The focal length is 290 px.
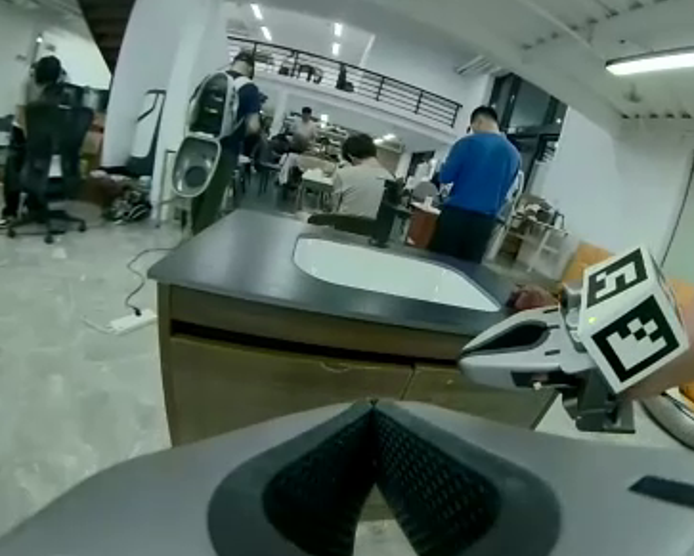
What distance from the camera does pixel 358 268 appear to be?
2.355 ft

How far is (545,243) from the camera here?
3701 millimetres

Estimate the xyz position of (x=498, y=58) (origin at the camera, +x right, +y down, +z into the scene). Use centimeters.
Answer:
(166.6, -245.8, 245.8)

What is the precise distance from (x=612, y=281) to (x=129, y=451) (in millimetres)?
1208

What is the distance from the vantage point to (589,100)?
8.610ft

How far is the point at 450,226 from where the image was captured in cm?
183.7

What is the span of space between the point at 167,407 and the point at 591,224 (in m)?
4.871

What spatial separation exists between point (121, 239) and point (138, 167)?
52.78 inches

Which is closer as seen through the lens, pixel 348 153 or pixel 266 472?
pixel 266 472

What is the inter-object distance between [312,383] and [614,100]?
184.60 inches

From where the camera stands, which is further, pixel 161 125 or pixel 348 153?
pixel 161 125

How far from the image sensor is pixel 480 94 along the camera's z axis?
5.149 m

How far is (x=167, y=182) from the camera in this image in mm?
2512

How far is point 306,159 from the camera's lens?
353.6 centimetres

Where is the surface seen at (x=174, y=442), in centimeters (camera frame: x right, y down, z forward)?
(-32.2, 30.9, 46.5)

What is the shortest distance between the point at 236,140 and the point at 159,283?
2.112 meters

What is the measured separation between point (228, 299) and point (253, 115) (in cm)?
206.0

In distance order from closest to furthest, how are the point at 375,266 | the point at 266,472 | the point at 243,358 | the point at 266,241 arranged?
the point at 266,472, the point at 243,358, the point at 266,241, the point at 375,266

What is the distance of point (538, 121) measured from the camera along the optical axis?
14.989 ft

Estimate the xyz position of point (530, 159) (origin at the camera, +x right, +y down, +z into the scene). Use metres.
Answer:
(3.691, -2.373, 4.884)

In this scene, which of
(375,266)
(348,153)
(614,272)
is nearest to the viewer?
(614,272)

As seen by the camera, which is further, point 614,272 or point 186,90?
point 186,90

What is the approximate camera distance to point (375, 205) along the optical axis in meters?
1.752
